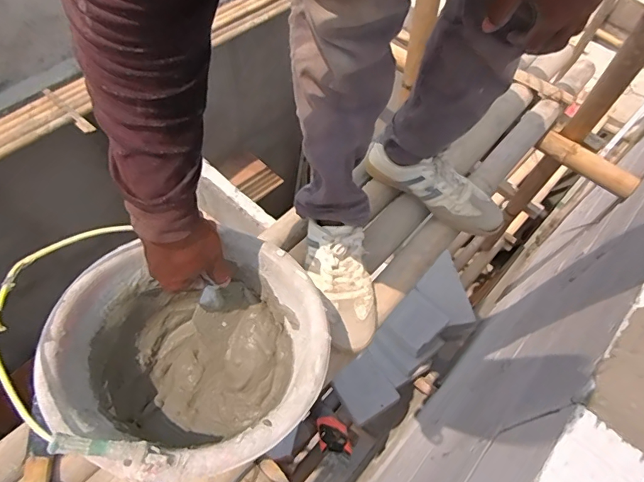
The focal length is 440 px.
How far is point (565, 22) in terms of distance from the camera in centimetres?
46.6

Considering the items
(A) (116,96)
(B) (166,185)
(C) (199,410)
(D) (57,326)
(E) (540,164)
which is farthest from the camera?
(E) (540,164)

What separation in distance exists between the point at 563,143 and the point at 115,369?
108.1cm

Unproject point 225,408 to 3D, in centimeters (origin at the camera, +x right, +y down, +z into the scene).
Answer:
(-12.4, 21.4, 57.2)

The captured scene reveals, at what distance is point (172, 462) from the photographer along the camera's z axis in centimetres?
40.8

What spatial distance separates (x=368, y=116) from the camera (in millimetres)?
553

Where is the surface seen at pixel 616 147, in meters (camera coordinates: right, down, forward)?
(1.629, -0.522, 2.438)

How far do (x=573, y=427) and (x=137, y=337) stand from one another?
20.44 inches

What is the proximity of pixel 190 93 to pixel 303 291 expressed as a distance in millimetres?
262

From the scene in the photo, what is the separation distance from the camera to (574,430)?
0.411m

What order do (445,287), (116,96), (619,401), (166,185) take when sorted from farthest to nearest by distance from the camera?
(445,287) → (619,401) → (166,185) → (116,96)

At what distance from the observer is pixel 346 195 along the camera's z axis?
2.138ft

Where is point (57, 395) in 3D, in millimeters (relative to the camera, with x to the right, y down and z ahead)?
(-259, 151, 437)

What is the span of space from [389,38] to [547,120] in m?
0.743

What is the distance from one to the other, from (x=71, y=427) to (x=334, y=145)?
0.423 meters

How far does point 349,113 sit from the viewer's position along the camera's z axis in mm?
551

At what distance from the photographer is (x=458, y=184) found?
824 millimetres

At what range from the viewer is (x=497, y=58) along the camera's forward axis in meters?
0.567

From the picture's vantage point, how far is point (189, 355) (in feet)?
2.073

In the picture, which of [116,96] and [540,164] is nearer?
[116,96]

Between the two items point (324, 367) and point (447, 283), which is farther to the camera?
point (447, 283)

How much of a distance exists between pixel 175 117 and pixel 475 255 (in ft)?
6.684

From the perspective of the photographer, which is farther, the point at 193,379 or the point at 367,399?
the point at 367,399
